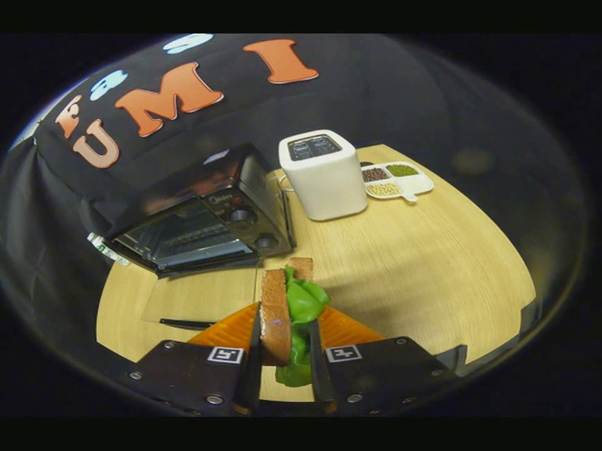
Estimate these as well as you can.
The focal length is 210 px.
**Question:** distance the white slot toaster at (325, 179) and the wooden table at (411, 263)
Tell me briefly.
**Answer:** 18.9 cm or so.

**Question:** Are the camera and the spot at (216, 357) separated by more than 10 cm?
**Answer:** No.

**Question:** Measure the handle at (185, 324) to the sandwich at (276, 313), straight line. Tell me briefly.
**Answer:** They're about 28.8 cm apart.

**Question:** Kindly provide the distance between the spot at (427, 259) and the spot at (286, 248). Tell me briefly.
**Answer:** roughly 21.8 cm

**Question:** Does the wooden table at (411, 263) fall at a range of less than 50 cm from the camera?
**Answer:** Yes.

**Question:** Straight-line distance, the spot at (216, 357) to the spot at (246, 208)? Tell me briefly.
**Answer:** I'd say 20.6 cm.

